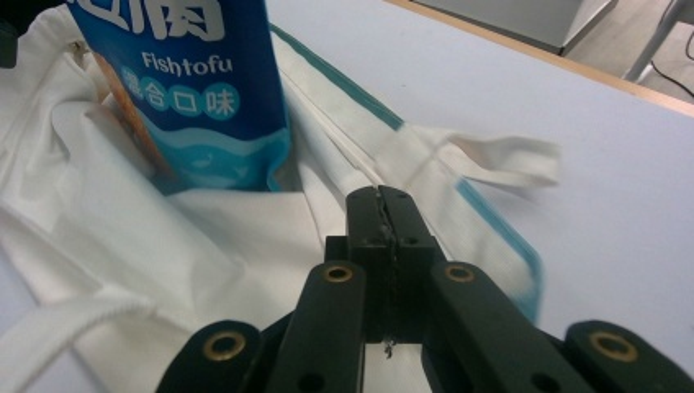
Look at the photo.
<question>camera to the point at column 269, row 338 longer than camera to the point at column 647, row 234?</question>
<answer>no</answer>
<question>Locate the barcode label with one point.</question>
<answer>I can't find the barcode label in this picture.</answer>
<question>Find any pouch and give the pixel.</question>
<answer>column 197, row 99</answer>
